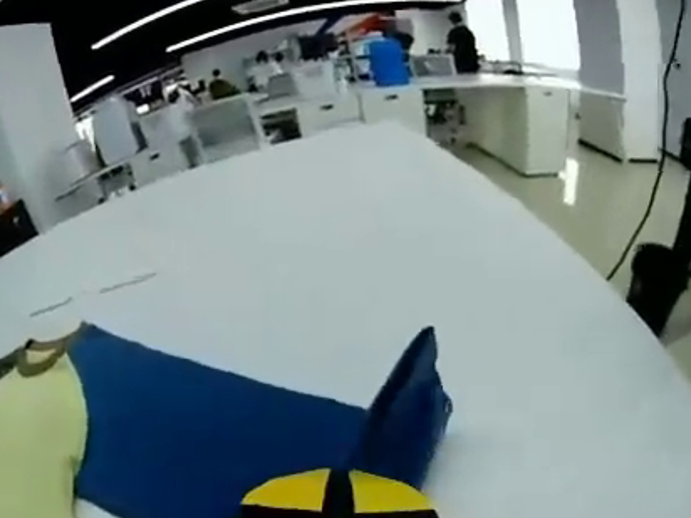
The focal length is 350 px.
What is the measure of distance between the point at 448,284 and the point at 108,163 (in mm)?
2570

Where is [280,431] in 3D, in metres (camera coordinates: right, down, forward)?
(-0.039, 0.104, 0.196)

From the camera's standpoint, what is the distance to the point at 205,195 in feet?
2.230

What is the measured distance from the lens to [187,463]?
179 millimetres

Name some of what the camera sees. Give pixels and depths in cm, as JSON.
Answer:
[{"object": "blue sleeve", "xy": [225, 438], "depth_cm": 19.4}]

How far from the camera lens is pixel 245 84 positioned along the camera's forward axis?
20.215 ft

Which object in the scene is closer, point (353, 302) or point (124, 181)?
point (353, 302)

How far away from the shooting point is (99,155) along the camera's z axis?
2.061 m

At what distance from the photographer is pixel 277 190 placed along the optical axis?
0.598m

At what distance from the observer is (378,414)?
12.7cm

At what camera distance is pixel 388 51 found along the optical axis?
7.004ft

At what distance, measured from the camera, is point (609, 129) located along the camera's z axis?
269.0 centimetres

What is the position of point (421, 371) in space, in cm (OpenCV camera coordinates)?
(3.3, 4.8, 14.5)

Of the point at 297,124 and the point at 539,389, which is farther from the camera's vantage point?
the point at 297,124

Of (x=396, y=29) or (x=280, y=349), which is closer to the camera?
(x=280, y=349)

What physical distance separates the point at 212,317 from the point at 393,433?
23.5cm

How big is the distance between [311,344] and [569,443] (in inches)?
7.64

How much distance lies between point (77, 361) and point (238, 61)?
7.137 metres
